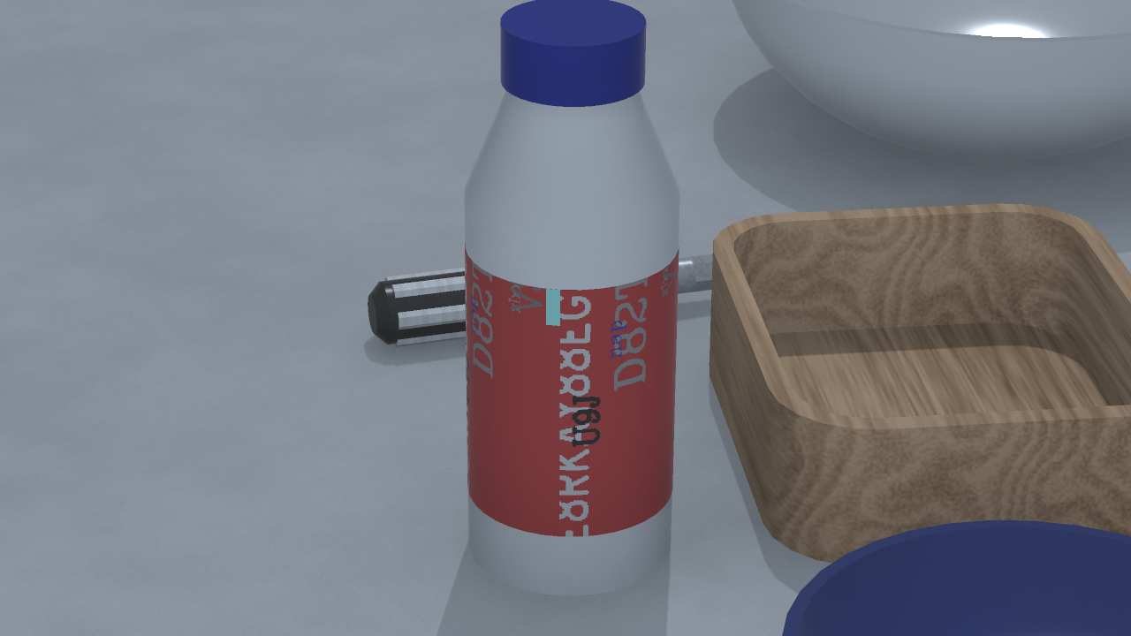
Q: what is distance of the tray at x=923, y=352 to the camera
Reply in plain English.
A: By my estimate, the tray at x=923, y=352 is 68 centimeters from the camera.
Q: nearer the camera? the spot at x=351, y=484 or the spot at x=504, y=30
Reply in plain English.
A: Between the spot at x=351, y=484 and the spot at x=504, y=30, the one more in the foreground is the spot at x=504, y=30.
Q: Please tell me whether the spot at x=720, y=59 or the bottle at x=571, y=309 is farther from the camera. Reply in plain English.
A: Looking at the spot at x=720, y=59 and the bottle at x=571, y=309, the one further back is the spot at x=720, y=59.
Q: Could you estimate how far the spot at x=1041, y=434 is from the camera? Reply in plain English.
A: From the lens, the spot at x=1041, y=434 is about 58 centimeters away.
Q: Say how much deeper the spot at x=814, y=393 sits than the spot at x=561, y=385. Reply in plain English.
A: Taking the spot at x=561, y=385 as the reference, the spot at x=814, y=393 is farther away by 10 centimeters.
Q: How far apart are the bottle at x=571, y=309 and the spot at x=1041, y=434 in real space, point to point? Reply in plain English.
A: In the real scene, the bottle at x=571, y=309 and the spot at x=1041, y=434 are separated by 11 centimeters, point to point.
Q: Is the separation between the spot at x=636, y=232 and the camera under 100 centimeters?
A: Yes.
